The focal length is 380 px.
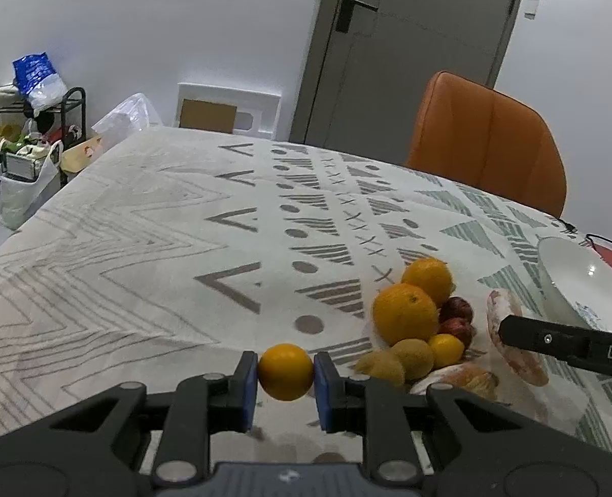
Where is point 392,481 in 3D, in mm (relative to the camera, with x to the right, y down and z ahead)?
(15, 40, 55)

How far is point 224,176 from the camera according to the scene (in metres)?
0.371

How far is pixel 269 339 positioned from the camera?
216 mm

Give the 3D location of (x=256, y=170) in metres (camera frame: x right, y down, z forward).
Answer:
(-0.053, -0.084, 0.400)

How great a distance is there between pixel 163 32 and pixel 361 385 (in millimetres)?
1718

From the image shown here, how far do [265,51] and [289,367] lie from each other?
1.606 metres

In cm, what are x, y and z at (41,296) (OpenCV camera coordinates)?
(-16.3, 2.7, 19.0)

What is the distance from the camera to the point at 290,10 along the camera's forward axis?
136.3cm

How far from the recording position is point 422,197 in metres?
0.440

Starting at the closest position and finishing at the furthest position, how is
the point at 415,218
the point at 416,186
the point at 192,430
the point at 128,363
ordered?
the point at 192,430, the point at 128,363, the point at 415,218, the point at 416,186

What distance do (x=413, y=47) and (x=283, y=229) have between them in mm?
1539

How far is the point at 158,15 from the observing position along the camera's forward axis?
1.317 m

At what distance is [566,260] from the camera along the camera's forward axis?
0.370 meters

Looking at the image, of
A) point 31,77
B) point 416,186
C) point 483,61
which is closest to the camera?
point 416,186

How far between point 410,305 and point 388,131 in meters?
1.601

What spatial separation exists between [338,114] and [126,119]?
0.917 metres

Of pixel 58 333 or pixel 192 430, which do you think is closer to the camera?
pixel 192 430

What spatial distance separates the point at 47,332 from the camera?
0.567ft

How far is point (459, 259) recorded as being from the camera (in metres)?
0.338

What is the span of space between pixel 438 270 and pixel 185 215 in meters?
0.202

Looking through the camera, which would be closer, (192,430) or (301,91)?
(192,430)

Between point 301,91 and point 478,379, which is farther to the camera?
point 301,91

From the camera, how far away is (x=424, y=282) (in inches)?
10.05
